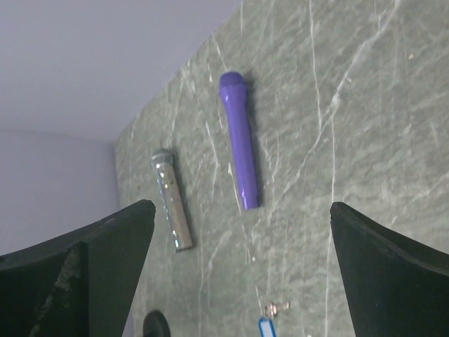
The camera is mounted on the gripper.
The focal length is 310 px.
The axial distance from the jaws to the keys near <272, 309> is 2.2 in.
